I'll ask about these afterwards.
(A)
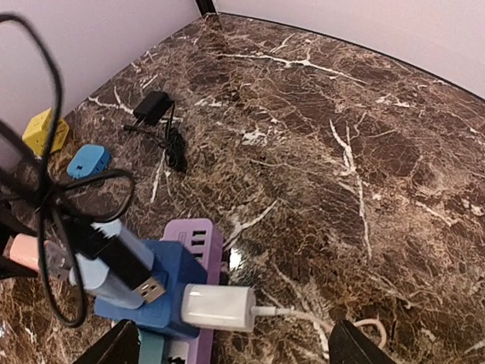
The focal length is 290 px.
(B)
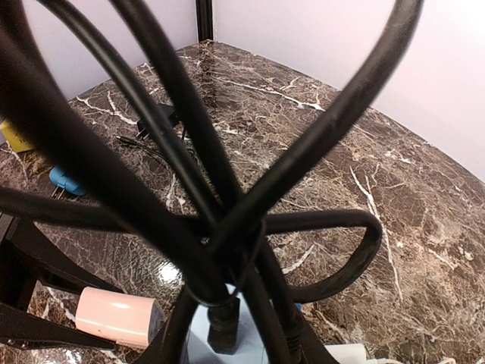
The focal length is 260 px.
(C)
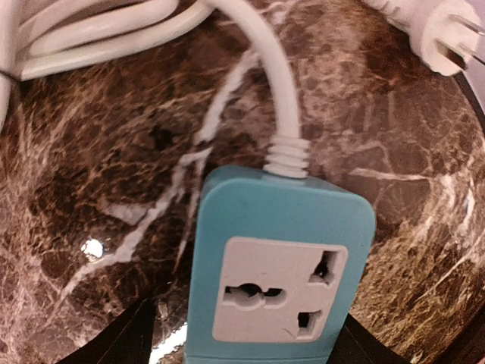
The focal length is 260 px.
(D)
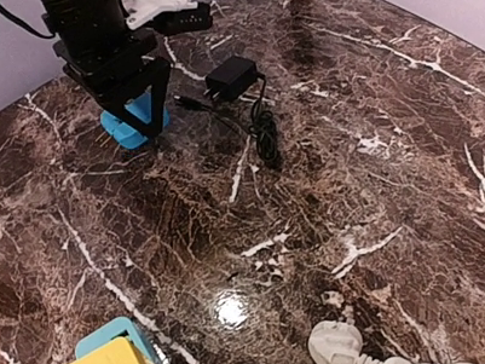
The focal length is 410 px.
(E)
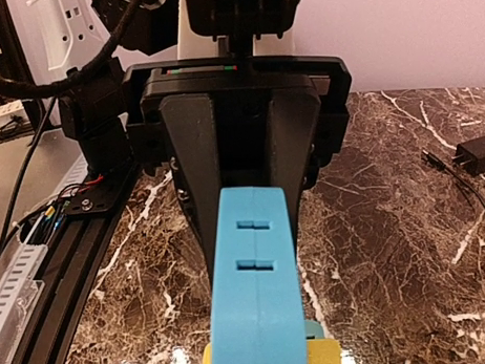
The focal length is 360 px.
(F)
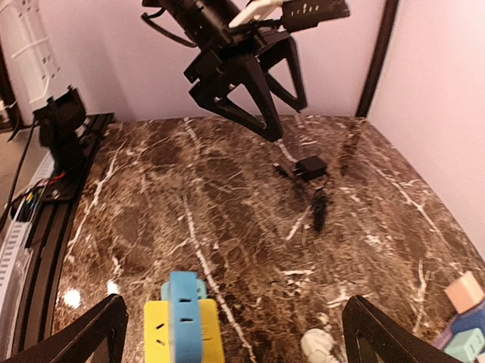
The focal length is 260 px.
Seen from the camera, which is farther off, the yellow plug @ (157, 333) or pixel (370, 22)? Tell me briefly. Looks like pixel (370, 22).
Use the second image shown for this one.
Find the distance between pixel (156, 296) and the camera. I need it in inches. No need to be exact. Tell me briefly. That's 8 in.
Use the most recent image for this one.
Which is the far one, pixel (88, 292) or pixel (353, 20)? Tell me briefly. That would be pixel (353, 20).
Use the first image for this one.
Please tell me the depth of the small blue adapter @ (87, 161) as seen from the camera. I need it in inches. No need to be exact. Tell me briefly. 15 in.
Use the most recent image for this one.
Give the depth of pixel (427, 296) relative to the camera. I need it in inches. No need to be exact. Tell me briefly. About 11 in.
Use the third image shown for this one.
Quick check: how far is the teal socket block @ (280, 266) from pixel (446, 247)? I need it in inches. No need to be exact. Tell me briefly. ~4 in
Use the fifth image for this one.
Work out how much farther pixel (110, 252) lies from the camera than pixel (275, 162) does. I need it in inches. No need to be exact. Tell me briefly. 8 in farther.
